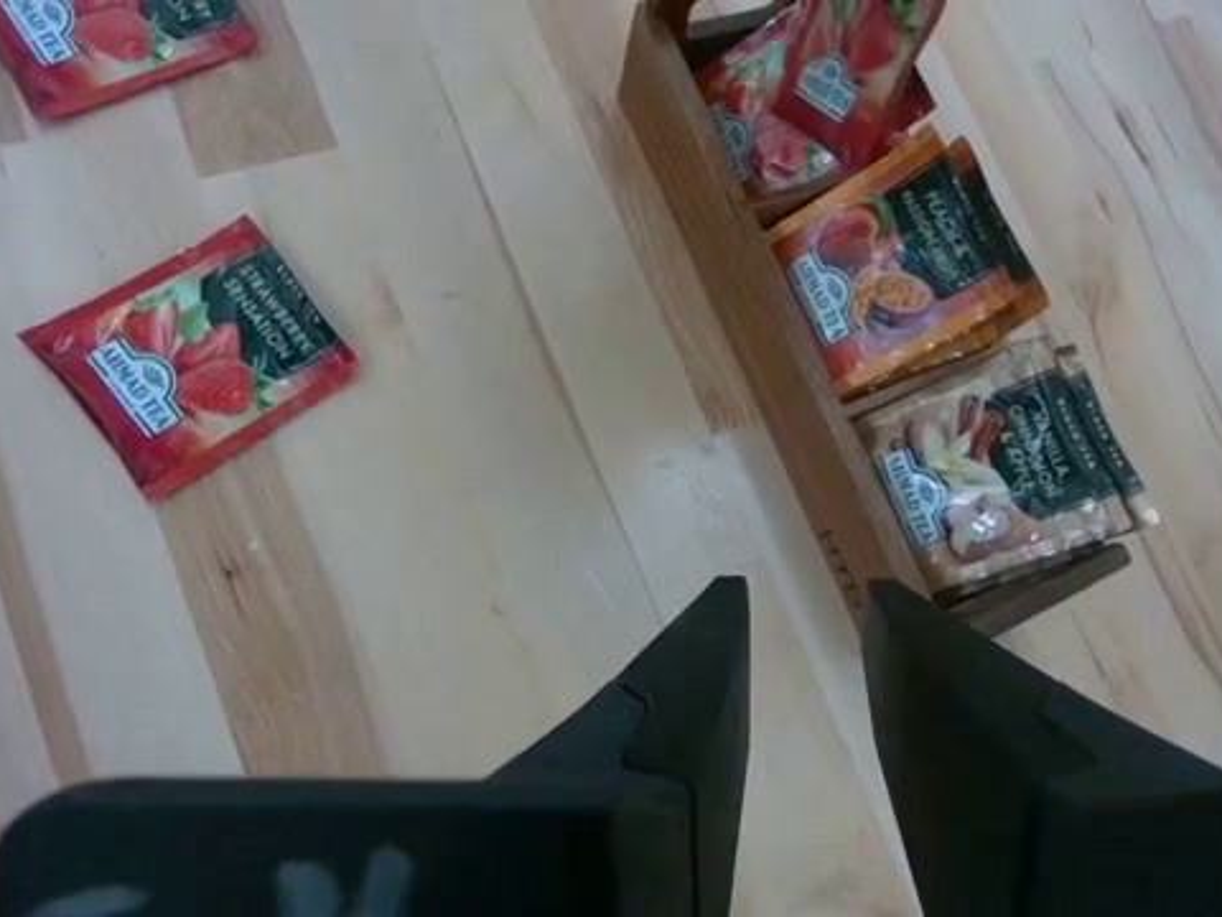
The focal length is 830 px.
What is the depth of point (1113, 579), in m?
0.338
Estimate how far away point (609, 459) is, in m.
0.294
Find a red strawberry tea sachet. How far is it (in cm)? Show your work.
Pixel: (202, 352)
Edges: (143, 276), (250, 443)
Span in pixels = √((250 - 143)² + (443 - 276)²) = 198 px
True span ≈ 6.5 cm
Depth = focal length × true span / span in pixels = 830 × 6.5 / 198 = 27.2 cm
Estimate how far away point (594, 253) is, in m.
0.311
